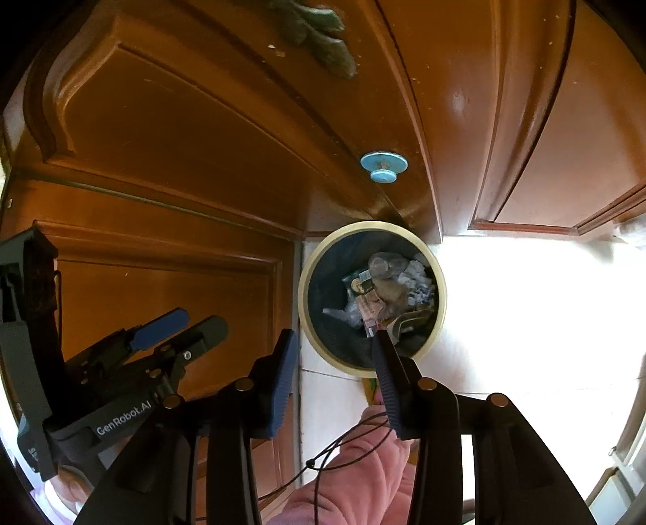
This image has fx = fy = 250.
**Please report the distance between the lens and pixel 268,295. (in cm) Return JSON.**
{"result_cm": 57.9}

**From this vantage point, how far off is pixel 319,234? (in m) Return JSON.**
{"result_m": 0.581}

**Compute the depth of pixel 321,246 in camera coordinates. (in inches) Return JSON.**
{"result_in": 16.8}

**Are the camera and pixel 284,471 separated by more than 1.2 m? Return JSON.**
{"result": false}

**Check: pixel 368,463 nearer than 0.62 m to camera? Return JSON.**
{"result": true}

